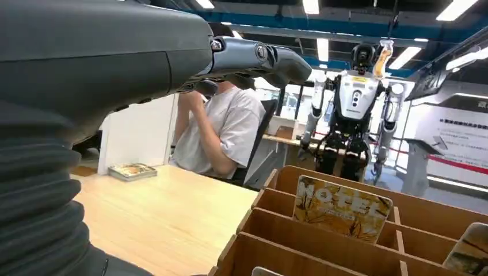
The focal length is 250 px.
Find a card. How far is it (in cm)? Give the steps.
Pixel: (342, 207)
Edge pixels: (296, 196), (384, 222)
Span in the image = √((384 − 296)² + (222 − 196)²) = 92 px
Real span ≈ 4.7 cm
Distance = focal length × real span / span in the image = 250 × 4.7 / 92 = 12.8 cm
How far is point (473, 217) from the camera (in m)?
0.159
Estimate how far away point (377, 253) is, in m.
0.134
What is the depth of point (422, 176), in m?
2.845
